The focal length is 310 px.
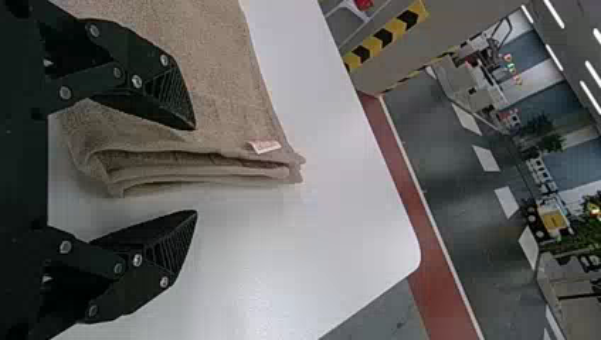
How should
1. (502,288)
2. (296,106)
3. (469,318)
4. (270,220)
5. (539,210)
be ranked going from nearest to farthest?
1. (270,220)
2. (296,106)
3. (469,318)
4. (502,288)
5. (539,210)

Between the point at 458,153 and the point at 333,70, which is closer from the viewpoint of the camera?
the point at 333,70

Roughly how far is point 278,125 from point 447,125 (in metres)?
5.194

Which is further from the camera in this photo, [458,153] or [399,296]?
[458,153]

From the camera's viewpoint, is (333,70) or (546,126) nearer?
(333,70)

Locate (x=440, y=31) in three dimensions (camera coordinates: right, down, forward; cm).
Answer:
(98.8, -100.3, 223.7)

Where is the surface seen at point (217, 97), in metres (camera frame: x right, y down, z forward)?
(-0.078, -0.064, 0.273)

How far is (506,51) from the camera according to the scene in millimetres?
10817

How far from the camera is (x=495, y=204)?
5060 mm

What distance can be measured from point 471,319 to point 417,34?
89.21 inches

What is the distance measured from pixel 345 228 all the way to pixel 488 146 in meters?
7.977

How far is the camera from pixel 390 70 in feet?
8.415

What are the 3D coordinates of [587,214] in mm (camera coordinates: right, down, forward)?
(6741, 1097, 7288)

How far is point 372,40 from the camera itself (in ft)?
7.143

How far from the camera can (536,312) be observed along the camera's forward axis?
4.006m

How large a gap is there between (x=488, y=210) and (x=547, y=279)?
1882 mm

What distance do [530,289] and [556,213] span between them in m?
3.536

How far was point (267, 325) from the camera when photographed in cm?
22.1

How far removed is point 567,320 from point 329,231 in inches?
261.98

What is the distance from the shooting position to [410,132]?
339.0 cm

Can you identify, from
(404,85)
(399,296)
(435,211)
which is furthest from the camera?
(404,85)

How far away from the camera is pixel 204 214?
221 mm

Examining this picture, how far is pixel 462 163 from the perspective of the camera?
14.988ft
